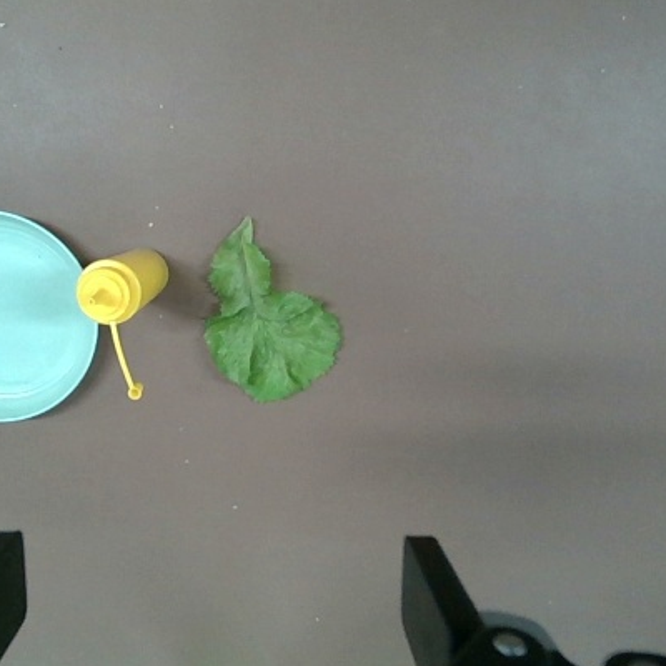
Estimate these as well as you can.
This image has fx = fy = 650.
Operator: To get closer to the yellow squeeze bottle at 115,287, which way should the gripper slide sideways in the camera's view, right or left?
Robot: Left
Operator: From the camera's view, can you rule out the green lettuce leaf being to the right of the yellow squeeze bottle at 115,287?
Robot: No
